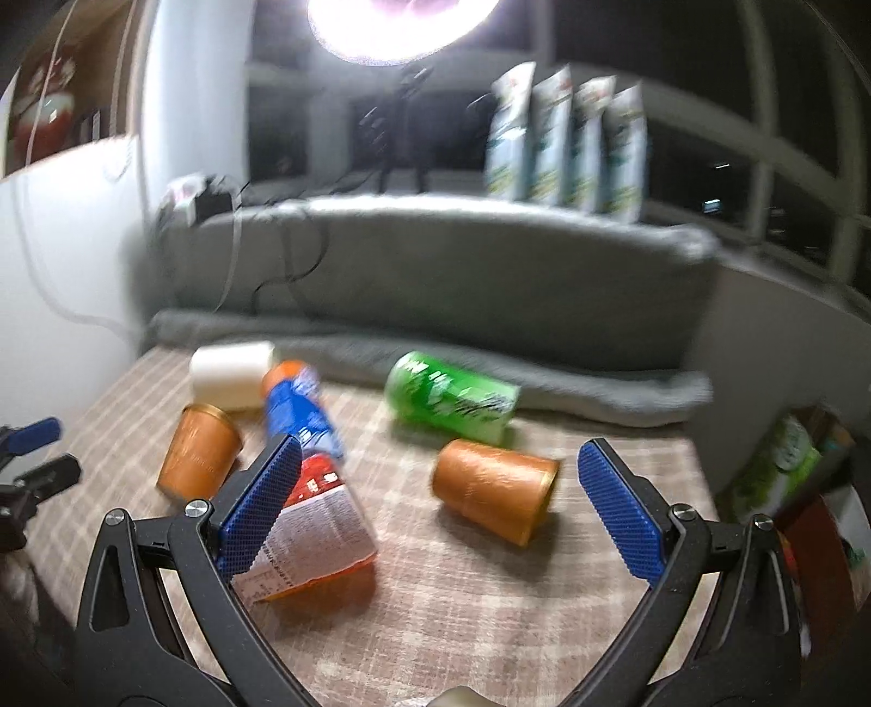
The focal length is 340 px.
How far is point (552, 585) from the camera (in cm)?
19.2
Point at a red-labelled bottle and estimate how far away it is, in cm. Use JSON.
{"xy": [321, 531], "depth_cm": 16.7}
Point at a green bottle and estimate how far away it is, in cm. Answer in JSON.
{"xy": [454, 396], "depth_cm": 30.0}
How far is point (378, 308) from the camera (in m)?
0.403
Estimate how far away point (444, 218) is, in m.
0.332
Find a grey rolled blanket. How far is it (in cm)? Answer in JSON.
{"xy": [544, 374], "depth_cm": 33.9}
